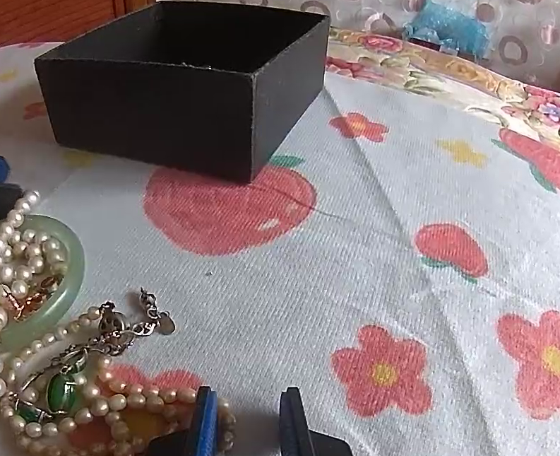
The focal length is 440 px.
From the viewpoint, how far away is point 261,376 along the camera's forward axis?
0.13 meters

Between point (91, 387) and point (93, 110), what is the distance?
14.5 cm

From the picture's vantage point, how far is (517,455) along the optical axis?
0.11 m

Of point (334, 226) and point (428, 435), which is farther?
point (334, 226)

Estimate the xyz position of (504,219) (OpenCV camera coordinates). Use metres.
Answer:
(0.115, -0.008, 0.203)

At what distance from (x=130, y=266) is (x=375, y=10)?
2.03 m

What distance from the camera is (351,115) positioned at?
26.8 centimetres

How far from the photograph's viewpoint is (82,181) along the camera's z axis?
0.20 metres

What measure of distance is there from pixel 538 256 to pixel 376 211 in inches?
3.33

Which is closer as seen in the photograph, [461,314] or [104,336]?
[104,336]

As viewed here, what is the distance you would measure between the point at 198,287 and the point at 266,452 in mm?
67

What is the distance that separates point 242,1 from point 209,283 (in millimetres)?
2196

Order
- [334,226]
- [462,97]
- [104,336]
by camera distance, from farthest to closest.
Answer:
[462,97], [334,226], [104,336]

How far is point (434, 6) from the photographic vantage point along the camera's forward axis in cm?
171.4

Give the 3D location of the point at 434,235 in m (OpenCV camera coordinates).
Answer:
(0.069, 0.002, 0.187)

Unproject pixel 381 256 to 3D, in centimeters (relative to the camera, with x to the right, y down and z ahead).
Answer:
(4.2, 1.1, 17.5)

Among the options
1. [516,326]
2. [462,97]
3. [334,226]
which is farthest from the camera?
[462,97]

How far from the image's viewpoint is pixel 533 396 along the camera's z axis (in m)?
0.13

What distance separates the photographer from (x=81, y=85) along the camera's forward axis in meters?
0.19

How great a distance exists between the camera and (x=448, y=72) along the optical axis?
113.8cm

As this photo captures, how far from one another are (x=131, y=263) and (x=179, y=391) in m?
0.06

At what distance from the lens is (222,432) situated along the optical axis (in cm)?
11.2

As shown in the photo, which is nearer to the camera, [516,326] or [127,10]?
[516,326]
